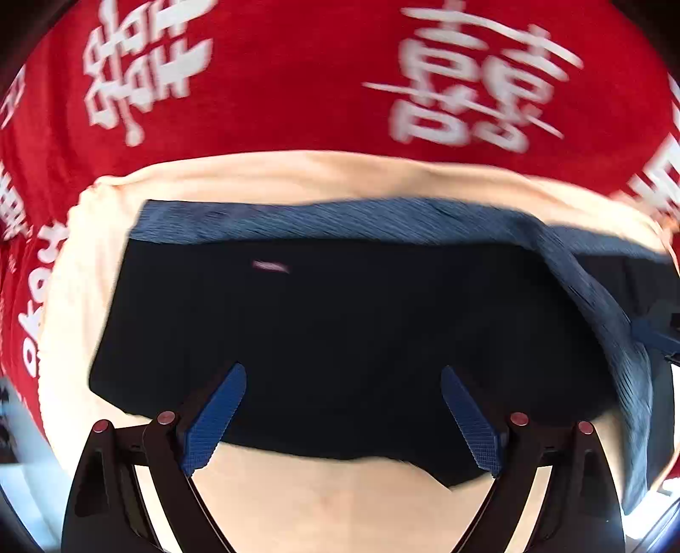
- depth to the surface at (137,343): 17.8 cm
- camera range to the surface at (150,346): 17.9 cm
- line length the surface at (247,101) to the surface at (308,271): 17.5 cm
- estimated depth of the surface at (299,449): 15.9 cm
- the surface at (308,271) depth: 20.5 cm
